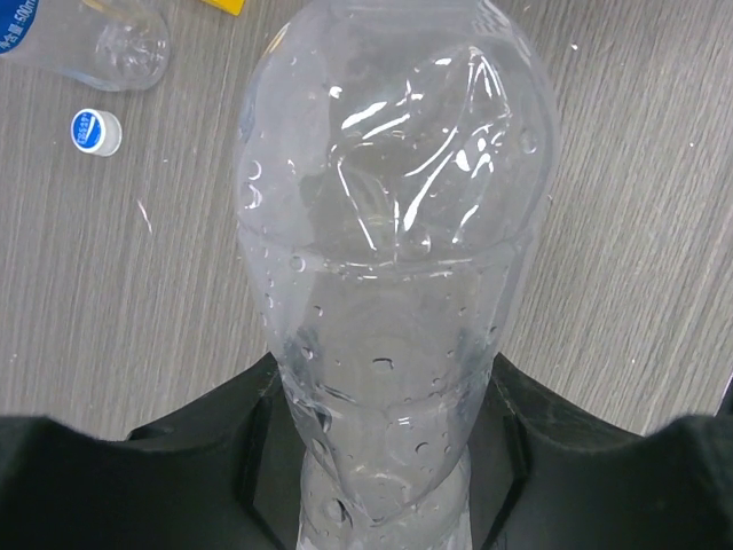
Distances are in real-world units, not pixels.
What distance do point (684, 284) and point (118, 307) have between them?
368mm

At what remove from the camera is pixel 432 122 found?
69 mm

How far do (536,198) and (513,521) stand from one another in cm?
21.7

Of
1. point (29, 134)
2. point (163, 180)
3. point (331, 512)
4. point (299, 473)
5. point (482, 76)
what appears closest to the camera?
point (482, 76)

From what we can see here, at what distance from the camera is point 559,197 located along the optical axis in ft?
0.862

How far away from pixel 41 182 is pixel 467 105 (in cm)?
40.6

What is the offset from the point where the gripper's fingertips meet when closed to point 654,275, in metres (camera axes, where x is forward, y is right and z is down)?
(0.102, 0.146, -0.018)

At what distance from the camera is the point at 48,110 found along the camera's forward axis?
372 mm

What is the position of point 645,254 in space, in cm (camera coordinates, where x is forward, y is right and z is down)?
(25.1, 14.7, -1.0)

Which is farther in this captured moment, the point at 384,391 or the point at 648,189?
the point at 648,189

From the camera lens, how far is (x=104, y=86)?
0.318 m

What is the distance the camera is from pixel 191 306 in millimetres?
349

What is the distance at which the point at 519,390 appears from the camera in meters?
0.092

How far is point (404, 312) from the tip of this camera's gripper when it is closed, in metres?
0.077

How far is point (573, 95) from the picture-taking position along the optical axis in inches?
10.05

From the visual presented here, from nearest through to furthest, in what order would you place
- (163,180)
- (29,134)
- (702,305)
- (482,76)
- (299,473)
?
(482,76)
(299,473)
(702,305)
(163,180)
(29,134)

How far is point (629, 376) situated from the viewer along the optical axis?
0.853 ft

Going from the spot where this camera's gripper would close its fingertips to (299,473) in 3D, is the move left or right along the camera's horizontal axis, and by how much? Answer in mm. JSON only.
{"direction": "left", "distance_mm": 21}

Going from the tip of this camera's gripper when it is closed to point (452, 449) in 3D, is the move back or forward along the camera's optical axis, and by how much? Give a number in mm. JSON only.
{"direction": "back", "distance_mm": 58}

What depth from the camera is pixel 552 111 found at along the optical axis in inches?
10.18

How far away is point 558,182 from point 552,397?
0.655 feet

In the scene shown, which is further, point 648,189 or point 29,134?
point 29,134

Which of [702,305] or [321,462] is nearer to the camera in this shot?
[321,462]

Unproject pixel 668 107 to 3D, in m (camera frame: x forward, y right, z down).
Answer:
(0.241, 0.153, -0.085)

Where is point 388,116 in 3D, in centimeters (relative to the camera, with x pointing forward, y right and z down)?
(6.9, 0.3, -2.2)

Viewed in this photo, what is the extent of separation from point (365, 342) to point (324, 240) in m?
0.017
